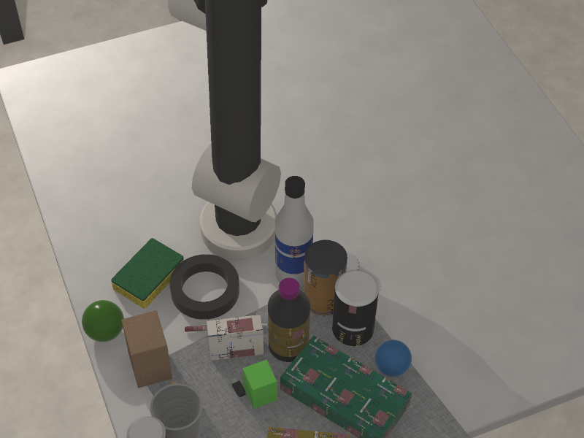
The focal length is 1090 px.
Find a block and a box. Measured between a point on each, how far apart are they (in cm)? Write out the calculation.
Block: at (260, 384), depth ≈ 161.3 cm
Box: at (147, 348), depth ≈ 160.1 cm
Gap in the image plane ≈ 17.4 cm
Depth gap = 161.3 - 160.1 = 1.2 cm
Distance = √(gap in the image plane² + depth gap²) = √(17.4² + 1.2²) = 17.4 cm
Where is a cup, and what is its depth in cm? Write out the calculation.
Pixel: (178, 410)
Edge pixels: (150, 410), (201, 410)
Size in pixels = 201 - 150 = 51 px
Real size ≈ 7.3 cm
Depth = focal length × real size / size in pixels = 1090 × 7.3 / 51 = 156.0 cm
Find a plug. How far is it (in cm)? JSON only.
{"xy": [238, 387], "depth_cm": 166.5}
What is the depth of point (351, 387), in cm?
163.2
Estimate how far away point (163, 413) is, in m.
1.59
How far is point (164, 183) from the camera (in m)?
1.93
